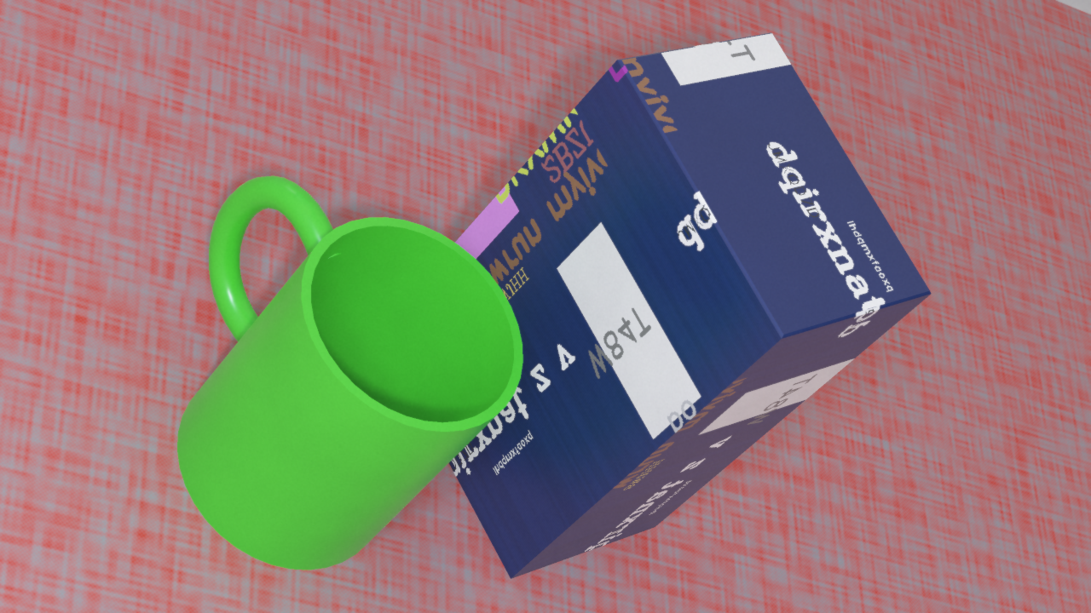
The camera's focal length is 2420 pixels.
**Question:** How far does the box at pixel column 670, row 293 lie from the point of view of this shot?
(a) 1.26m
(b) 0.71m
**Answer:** b

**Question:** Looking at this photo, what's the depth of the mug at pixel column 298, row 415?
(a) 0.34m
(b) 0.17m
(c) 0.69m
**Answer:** c

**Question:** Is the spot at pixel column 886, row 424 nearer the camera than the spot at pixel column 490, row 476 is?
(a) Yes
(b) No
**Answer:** b

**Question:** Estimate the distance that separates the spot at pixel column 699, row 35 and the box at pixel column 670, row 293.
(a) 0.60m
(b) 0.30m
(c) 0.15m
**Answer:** b

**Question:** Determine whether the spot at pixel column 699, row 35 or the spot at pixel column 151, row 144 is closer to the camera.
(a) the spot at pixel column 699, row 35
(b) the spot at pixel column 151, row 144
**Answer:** b

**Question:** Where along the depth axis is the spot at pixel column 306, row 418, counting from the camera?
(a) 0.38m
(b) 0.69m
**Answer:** b

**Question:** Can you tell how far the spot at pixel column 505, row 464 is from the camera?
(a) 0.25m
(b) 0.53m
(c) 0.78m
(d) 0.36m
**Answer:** c

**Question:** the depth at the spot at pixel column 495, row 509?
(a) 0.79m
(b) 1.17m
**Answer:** a

